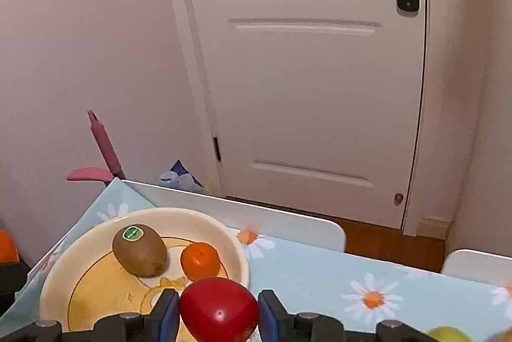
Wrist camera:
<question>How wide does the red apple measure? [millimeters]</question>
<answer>~29 millimeters.</answer>
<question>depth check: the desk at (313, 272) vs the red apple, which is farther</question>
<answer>The desk.</answer>
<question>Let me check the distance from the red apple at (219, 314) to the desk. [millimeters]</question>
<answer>~249 millimeters.</answer>
